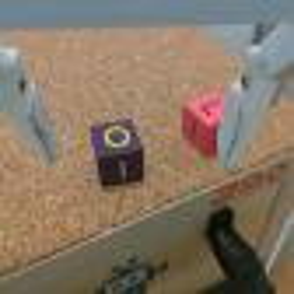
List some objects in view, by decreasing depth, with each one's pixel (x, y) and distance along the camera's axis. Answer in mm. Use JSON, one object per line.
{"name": "red cube", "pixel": [201, 117], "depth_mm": 297}
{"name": "dark purple cube", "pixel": [117, 145], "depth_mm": 276}

